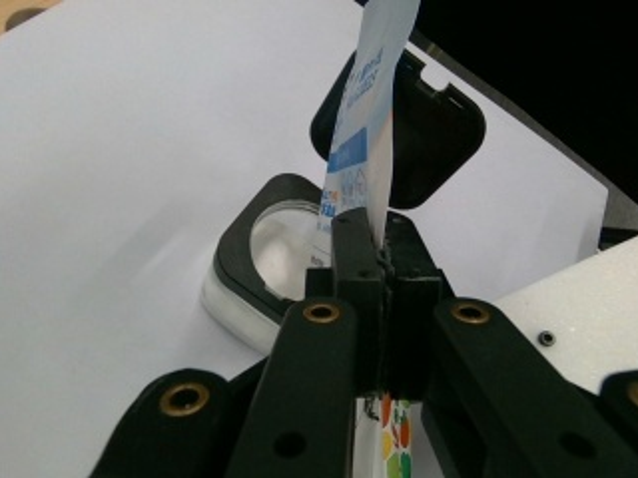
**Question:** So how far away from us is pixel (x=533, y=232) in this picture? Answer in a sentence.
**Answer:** From the lens, pixel (x=533, y=232) is about 16.1 inches away.

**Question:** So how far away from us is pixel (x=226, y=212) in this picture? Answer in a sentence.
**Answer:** From the lens, pixel (x=226, y=212) is about 12.0 inches away.

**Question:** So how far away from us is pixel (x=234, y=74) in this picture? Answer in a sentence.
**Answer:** From the lens, pixel (x=234, y=74) is about 14.1 inches away.

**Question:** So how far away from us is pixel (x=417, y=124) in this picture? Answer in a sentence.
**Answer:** From the lens, pixel (x=417, y=124) is about 8.0 inches away.

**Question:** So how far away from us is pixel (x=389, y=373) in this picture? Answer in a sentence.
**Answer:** From the lens, pixel (x=389, y=373) is about 3.4 inches away.

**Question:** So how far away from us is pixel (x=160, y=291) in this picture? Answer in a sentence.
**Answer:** From the lens, pixel (x=160, y=291) is about 10.5 inches away.

